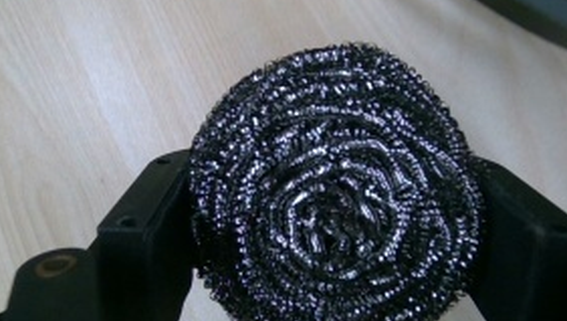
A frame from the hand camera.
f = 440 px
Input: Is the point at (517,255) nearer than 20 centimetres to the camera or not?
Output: Yes
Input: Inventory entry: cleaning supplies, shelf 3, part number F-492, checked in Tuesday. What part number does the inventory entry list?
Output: The inventory entry lists part number F-492.
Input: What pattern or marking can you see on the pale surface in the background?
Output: Light wood grain
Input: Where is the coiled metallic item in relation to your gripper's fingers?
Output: It is between the two black gripper fingers.
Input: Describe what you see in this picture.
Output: A round, shiny steel-wool scrubber is held between two black gripper fingers above a pale wood-look surface.
